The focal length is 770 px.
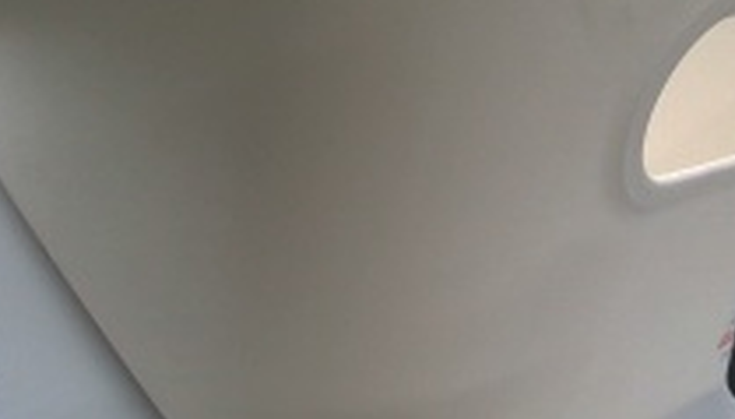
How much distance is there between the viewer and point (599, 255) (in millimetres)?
154

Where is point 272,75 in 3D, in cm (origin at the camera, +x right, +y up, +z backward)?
(-1.4, 2.0, -11.3)

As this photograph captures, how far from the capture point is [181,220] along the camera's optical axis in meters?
0.144

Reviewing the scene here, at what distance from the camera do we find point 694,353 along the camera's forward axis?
0.701ft

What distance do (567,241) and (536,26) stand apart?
47 millimetres

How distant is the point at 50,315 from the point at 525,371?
0.151 metres

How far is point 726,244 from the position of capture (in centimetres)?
18.8

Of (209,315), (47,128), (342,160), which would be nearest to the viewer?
(342,160)

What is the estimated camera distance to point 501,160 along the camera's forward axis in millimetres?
122

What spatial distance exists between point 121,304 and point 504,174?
11.1 cm

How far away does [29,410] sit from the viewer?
7.73 inches

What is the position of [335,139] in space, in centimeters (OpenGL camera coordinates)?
(-0.5, 1.0, -11.3)

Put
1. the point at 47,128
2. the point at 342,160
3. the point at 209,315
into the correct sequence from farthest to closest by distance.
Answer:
the point at 47,128, the point at 209,315, the point at 342,160

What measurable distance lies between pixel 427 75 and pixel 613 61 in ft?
0.115

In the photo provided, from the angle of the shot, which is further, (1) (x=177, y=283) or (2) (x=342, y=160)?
(1) (x=177, y=283)

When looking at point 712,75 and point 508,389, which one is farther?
point 712,75

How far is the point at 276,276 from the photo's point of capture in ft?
0.421

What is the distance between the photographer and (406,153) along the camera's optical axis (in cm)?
11.5

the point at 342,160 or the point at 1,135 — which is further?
the point at 1,135

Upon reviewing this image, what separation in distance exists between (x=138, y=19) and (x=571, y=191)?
0.274 feet

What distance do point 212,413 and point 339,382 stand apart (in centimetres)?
3.8

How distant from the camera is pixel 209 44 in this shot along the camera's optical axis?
0.121 meters

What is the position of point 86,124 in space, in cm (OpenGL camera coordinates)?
(-6.7, 2.0, -17.7)
